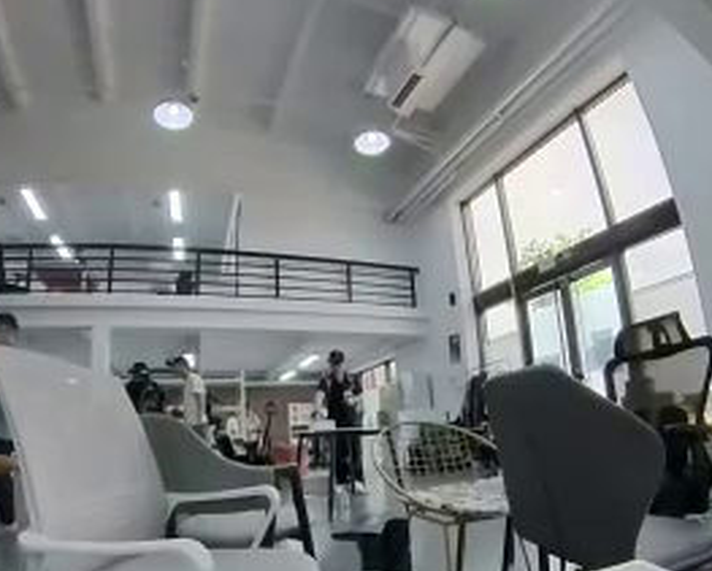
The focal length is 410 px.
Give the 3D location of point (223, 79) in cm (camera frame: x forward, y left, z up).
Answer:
(570.5, 187.9, 304.4)

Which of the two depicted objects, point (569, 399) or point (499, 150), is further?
point (499, 150)

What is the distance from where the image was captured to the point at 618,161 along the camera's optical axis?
407.5 cm

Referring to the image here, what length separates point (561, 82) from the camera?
444.5 centimetres

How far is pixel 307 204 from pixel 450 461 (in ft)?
14.460

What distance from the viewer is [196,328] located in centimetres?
545.5

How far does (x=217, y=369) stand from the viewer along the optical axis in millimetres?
6222

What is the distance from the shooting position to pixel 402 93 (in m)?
4.914

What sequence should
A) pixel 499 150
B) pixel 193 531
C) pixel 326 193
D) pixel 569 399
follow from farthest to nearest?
pixel 326 193
pixel 499 150
pixel 193 531
pixel 569 399

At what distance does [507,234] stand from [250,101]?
4.267m

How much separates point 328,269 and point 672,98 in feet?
16.013

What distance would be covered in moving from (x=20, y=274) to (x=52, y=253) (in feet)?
1.851

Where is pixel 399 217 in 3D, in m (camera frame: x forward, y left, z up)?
(7.076, -0.735, 1.167)

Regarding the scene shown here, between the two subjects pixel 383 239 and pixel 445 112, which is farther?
pixel 383 239

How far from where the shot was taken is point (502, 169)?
18.904ft

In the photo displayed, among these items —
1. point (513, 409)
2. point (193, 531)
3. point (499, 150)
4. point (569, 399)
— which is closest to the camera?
point (569, 399)

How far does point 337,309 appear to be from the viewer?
624.7 cm

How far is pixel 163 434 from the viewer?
90.9 cm

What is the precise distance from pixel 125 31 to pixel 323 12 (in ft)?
8.618

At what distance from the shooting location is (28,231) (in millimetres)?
5291

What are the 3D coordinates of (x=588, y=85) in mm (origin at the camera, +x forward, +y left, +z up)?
(4213, -2573, 2343)

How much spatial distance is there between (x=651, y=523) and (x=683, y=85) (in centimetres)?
404.2

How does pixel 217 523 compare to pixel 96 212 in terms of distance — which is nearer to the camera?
pixel 217 523
